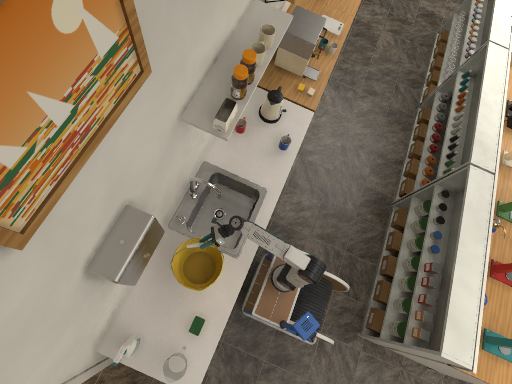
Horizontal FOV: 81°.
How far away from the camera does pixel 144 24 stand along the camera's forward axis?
0.820 meters

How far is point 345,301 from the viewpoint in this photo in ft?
9.334

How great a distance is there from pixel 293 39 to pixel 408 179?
1.926m

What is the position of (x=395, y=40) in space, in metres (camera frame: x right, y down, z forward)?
(1.935, -2.101, 4.136)

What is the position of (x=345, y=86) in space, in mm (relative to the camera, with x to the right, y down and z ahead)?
(1120, -1321, 3733)

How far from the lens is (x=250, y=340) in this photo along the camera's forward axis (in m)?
2.616

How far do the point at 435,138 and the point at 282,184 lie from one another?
6.406 feet

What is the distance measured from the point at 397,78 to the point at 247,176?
2.939 metres

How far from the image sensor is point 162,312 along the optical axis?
1.772 meters

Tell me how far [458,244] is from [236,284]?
151.3cm

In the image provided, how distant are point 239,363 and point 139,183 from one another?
2003 mm

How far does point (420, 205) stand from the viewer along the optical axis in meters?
2.739

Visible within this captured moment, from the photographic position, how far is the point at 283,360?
260.0 cm

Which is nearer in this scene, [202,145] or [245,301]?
[202,145]

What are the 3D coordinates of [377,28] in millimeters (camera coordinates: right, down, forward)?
(1697, -2284, 4165)

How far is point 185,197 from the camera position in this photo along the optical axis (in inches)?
79.68

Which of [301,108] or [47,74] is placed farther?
[301,108]

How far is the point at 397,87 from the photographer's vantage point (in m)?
3.850

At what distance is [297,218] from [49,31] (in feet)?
8.865

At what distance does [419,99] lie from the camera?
382.0 centimetres

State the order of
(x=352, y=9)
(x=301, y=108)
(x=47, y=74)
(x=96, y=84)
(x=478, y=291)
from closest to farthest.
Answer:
(x=47, y=74), (x=96, y=84), (x=478, y=291), (x=301, y=108), (x=352, y=9)

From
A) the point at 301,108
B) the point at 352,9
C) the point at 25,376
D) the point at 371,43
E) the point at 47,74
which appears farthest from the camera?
the point at 371,43

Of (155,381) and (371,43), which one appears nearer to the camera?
(155,381)
